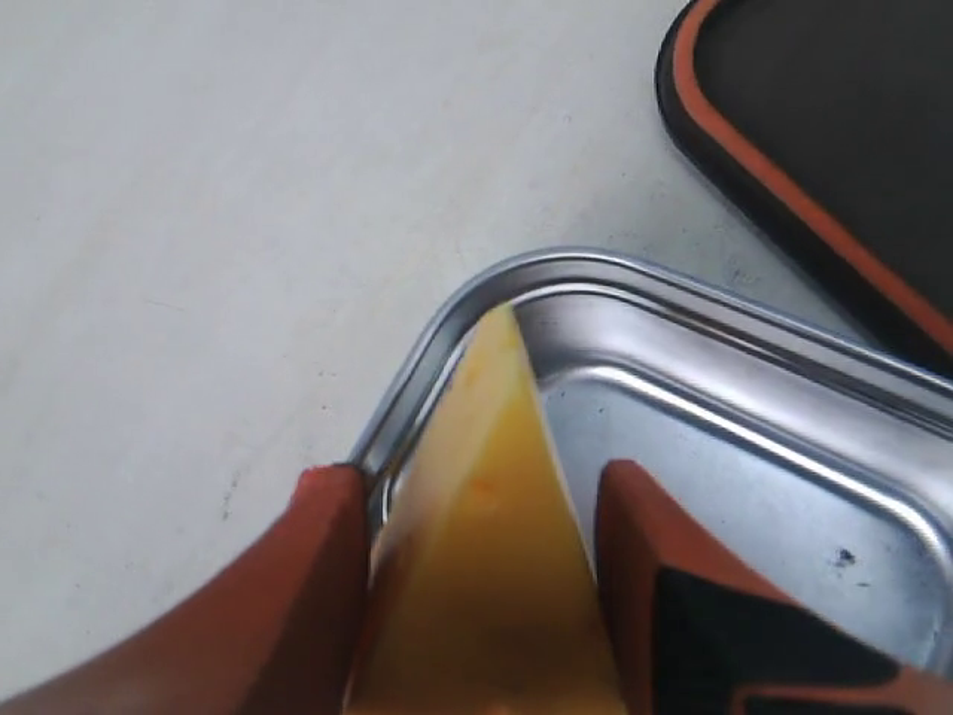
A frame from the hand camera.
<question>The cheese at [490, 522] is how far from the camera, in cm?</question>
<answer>From the viewpoint of this photo, the cheese at [490, 522] is 9.2 cm away.</answer>
